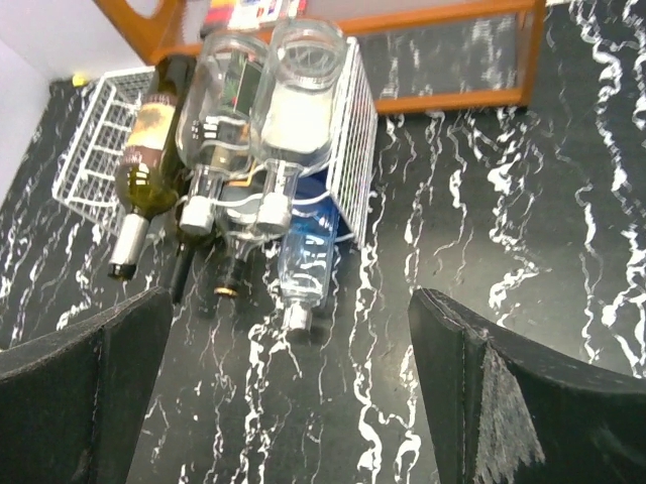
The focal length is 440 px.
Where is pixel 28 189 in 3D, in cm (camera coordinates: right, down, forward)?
(-54.8, -9.8, 79.7)

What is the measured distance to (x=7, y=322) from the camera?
67.5cm

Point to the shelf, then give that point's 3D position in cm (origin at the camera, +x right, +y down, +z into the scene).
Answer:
[450,101], at (17.1, -18.9, 59.2)

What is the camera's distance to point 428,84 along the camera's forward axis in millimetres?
632

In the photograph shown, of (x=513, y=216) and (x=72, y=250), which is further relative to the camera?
(x=72, y=250)

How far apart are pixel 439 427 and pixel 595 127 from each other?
545 millimetres

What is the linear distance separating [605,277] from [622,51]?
1.029 ft

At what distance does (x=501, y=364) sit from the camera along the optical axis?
82 mm

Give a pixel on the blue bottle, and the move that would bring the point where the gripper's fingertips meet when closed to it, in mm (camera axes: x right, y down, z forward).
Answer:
(307, 252), offset (-7, -7, 346)

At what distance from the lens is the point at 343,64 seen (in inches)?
19.04

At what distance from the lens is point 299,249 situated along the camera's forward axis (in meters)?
0.496

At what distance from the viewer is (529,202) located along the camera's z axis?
518 mm

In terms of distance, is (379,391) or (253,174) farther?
(253,174)

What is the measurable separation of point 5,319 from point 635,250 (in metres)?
0.870

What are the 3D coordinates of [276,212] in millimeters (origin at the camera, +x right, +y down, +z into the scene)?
(-45, -28, 420)

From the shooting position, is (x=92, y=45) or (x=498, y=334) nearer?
(x=498, y=334)

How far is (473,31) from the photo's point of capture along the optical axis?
2.126 feet

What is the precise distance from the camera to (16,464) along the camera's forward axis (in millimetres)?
69

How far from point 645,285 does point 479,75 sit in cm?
34.1
